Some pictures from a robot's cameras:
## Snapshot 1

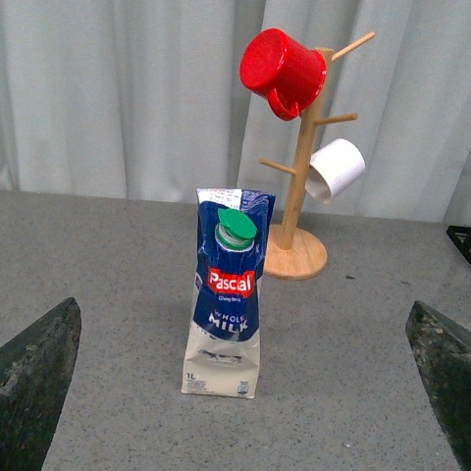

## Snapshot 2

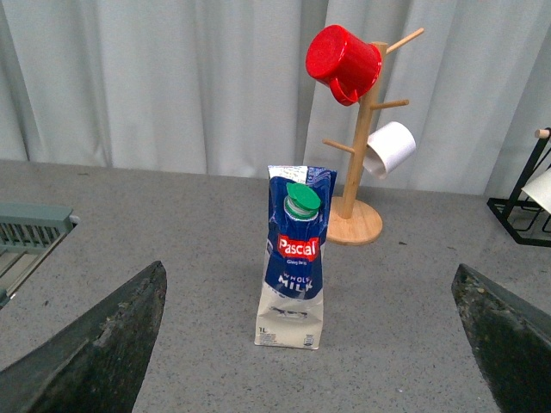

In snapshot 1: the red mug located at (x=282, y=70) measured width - 9.2 centimetres
